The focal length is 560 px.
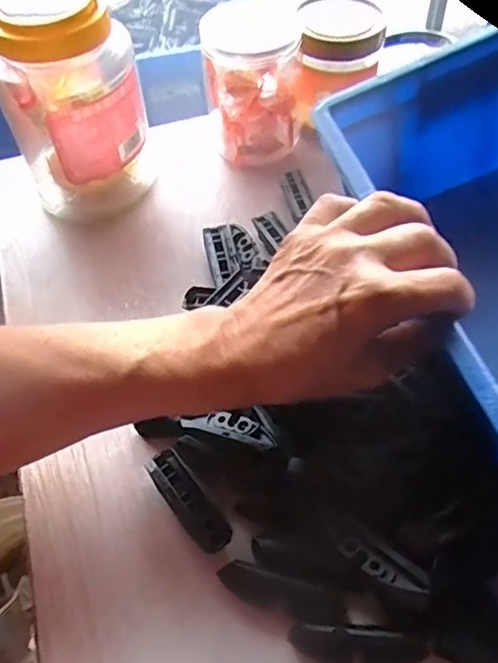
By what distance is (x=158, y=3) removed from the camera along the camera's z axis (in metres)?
1.236

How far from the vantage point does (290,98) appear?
1.724ft

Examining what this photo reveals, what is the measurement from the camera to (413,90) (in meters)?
0.401

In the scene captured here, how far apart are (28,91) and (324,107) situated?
0.716ft

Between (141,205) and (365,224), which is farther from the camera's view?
(141,205)

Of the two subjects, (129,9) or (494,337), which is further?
(129,9)

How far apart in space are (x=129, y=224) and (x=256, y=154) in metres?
0.142

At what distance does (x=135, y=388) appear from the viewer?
0.295m

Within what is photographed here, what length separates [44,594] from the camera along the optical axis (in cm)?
33.1

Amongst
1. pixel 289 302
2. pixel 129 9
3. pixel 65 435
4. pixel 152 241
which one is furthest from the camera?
pixel 129 9

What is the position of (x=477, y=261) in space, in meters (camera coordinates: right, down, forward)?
(0.180, -0.055, 0.440)

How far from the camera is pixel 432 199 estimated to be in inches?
18.97

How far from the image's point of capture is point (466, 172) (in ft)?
1.546

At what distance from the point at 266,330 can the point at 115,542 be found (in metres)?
0.167

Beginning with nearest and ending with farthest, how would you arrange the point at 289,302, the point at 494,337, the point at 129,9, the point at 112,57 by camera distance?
1. the point at 289,302
2. the point at 494,337
3. the point at 112,57
4. the point at 129,9

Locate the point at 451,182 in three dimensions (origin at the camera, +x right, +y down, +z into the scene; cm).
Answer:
(17.1, -12.6, 47.5)

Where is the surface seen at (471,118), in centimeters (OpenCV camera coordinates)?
(17.0, -16.2, 43.0)

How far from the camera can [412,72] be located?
1.293ft

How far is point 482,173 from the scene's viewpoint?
1.570ft

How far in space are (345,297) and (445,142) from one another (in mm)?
239

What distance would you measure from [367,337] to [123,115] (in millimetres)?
305

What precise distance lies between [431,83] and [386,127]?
41 millimetres

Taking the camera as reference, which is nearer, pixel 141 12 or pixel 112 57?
pixel 112 57
